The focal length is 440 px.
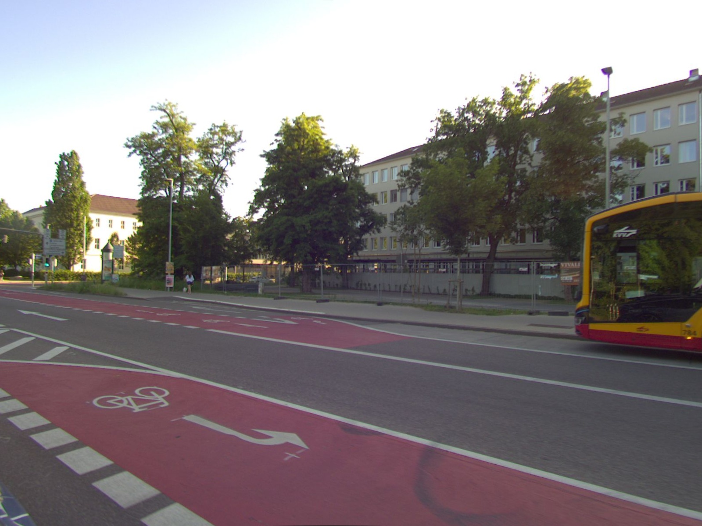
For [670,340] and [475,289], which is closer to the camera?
[670,340]

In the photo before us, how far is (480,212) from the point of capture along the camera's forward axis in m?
17.1

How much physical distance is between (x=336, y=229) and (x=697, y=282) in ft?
90.7

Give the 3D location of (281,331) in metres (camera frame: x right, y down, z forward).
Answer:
(-1.86, 1.78, 11.66)

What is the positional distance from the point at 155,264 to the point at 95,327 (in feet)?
117

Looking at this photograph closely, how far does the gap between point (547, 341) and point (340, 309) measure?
10.3 meters

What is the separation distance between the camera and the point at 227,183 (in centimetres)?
4796

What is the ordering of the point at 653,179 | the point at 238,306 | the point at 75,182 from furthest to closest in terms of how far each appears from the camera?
the point at 75,182 > the point at 653,179 > the point at 238,306

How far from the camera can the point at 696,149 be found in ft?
126

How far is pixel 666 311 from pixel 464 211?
31.7ft

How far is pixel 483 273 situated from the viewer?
4668cm

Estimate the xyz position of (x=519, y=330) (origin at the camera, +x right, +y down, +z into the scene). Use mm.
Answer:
(4870, 1900, 12950)

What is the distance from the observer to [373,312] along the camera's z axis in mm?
18165

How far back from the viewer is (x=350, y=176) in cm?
5250

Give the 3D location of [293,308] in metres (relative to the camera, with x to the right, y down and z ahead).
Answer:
(-2.78, 2.13, 20.90)

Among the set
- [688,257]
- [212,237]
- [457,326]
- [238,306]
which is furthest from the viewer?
[212,237]

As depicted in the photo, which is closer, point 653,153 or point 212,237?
point 212,237

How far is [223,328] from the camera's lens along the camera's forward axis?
1215 centimetres

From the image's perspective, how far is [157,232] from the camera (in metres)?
41.1

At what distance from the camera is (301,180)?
129 feet

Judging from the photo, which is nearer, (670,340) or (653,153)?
(670,340)

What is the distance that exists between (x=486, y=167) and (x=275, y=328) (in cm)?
1049

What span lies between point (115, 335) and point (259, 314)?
893 cm
